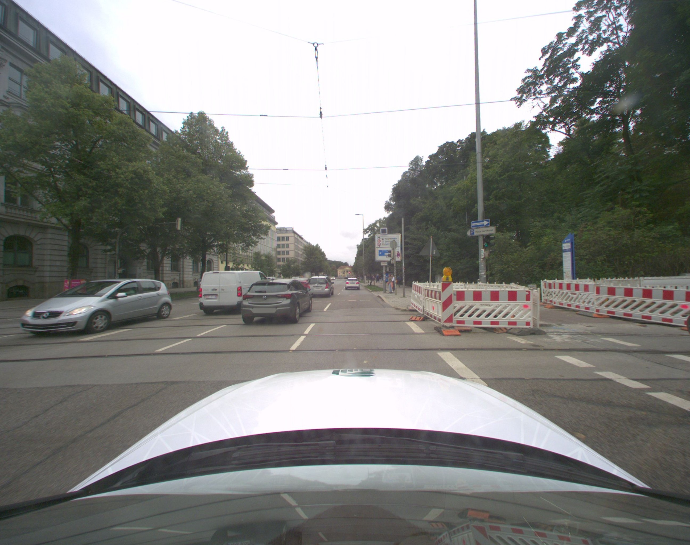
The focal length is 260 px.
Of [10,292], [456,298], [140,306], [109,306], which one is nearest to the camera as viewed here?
[456,298]

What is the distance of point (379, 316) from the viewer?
30.4 ft

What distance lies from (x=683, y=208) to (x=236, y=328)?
123 ft

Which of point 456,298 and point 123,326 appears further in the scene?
point 123,326

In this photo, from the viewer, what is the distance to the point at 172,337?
6.47 meters

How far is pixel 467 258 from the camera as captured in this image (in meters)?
24.7

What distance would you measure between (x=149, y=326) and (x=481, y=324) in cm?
978

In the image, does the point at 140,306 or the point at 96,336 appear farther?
the point at 140,306

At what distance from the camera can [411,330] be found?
7020 millimetres

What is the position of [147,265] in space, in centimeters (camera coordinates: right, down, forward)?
(-2773, -73, 3536)

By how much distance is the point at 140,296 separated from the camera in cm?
892

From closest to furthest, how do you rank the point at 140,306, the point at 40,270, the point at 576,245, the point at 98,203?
the point at 140,306 < the point at 576,245 < the point at 98,203 < the point at 40,270

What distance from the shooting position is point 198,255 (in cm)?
2613

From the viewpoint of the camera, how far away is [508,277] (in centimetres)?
1524

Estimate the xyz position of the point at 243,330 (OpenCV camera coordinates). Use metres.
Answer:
(-2.96, 1.64, 7.20)

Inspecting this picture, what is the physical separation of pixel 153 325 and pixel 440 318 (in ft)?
29.3

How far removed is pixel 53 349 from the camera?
5508 mm

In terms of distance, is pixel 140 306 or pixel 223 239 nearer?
pixel 140 306

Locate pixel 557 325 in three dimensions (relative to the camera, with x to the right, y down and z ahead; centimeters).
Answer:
(566, 146, 704)

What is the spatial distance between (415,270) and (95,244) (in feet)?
108

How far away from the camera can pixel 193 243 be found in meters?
25.1

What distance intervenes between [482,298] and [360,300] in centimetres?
963

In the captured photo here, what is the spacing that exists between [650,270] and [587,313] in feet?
28.7
